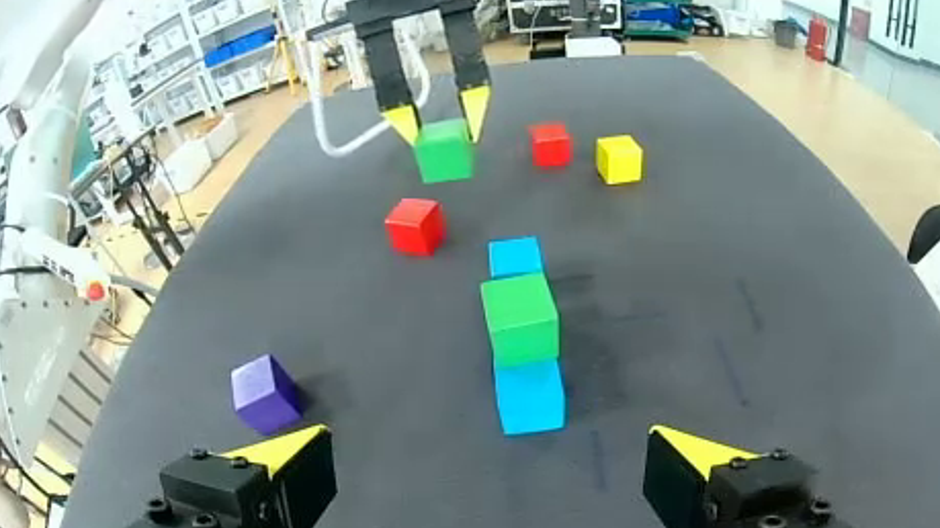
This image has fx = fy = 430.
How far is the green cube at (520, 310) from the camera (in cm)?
19.5
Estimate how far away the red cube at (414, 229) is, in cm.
31.3
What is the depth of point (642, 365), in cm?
22.6
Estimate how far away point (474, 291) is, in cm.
28.1
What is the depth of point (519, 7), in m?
3.119
